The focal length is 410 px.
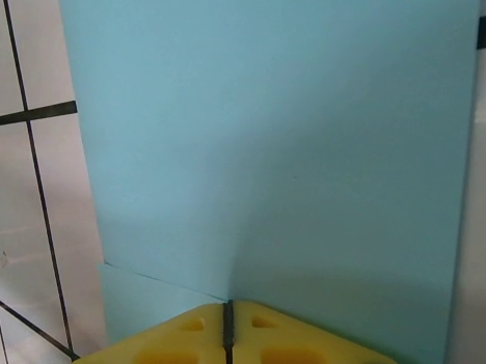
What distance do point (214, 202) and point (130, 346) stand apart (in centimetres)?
3.5

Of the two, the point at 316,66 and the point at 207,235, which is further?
the point at 207,235

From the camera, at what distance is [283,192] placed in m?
0.079

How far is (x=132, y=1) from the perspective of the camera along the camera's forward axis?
0.095 metres

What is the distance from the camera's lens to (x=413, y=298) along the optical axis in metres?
0.067

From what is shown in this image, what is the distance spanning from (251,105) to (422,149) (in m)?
0.032

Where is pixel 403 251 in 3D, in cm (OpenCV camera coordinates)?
(2.5, 1.1, 6.7)

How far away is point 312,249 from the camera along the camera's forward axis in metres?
0.078

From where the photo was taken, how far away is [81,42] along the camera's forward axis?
0.372 ft

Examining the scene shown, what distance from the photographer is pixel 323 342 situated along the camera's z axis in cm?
7.1

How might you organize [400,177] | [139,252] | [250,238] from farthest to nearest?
[139,252]
[250,238]
[400,177]

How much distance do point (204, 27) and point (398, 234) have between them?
2.13 inches

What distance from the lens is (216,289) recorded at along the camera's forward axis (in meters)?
0.097

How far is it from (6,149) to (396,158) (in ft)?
0.546

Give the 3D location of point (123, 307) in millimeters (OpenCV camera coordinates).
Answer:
(-38, 40, 130)

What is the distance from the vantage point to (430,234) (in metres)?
0.064

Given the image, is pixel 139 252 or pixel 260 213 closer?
pixel 260 213
